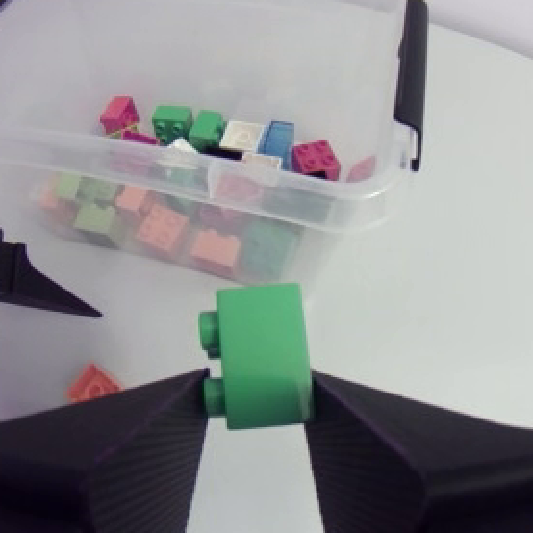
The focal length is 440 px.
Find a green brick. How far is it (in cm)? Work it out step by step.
Location: (262, 356)
Edge pixels: (249, 288), (261, 428)
Size in the image = sqrt((261 - 249)^2 + (428 - 288)^2) = 141 px
Real size ≈ 3.3 cm
Depth = focal length * real size / size in the image = 440 * 3.3 / 141 = 10.3 cm
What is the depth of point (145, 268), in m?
0.336
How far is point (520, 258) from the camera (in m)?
0.327
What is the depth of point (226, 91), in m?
0.339
